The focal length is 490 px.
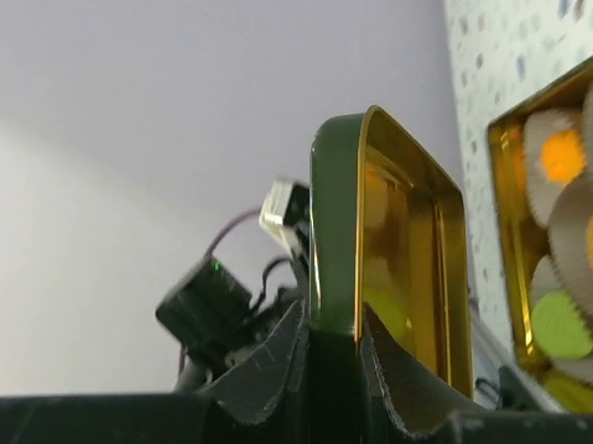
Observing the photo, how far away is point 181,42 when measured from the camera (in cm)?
71.4

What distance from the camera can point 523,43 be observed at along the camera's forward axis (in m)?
0.376

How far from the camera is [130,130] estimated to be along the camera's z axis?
736mm

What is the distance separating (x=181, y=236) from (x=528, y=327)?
0.550 m

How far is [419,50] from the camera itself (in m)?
0.683

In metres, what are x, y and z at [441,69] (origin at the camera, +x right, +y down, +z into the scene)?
(0.204, -0.213, 0.683)

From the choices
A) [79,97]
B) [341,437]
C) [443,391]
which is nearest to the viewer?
[443,391]

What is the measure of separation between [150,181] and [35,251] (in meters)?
0.214

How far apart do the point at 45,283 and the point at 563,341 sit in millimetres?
744

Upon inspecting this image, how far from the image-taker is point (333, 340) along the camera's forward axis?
0.112 m

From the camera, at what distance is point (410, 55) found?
0.686 metres

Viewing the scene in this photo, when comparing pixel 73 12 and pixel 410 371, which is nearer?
pixel 410 371

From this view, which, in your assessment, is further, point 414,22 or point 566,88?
point 414,22

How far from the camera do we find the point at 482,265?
61.0 cm

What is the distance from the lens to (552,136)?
28.4 cm

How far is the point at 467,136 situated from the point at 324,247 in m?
0.534

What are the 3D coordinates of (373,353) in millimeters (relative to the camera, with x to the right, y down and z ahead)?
(16, 27, 98)

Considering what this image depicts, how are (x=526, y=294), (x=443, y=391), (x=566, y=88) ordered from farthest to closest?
(x=526, y=294), (x=566, y=88), (x=443, y=391)

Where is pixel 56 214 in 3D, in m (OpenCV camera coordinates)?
(-0.359, -0.010, 0.763)

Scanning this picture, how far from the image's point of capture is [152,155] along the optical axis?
738 millimetres

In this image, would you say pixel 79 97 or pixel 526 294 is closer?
pixel 526 294

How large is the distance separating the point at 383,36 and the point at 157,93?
1.078 ft

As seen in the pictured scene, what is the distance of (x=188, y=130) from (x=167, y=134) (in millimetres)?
31
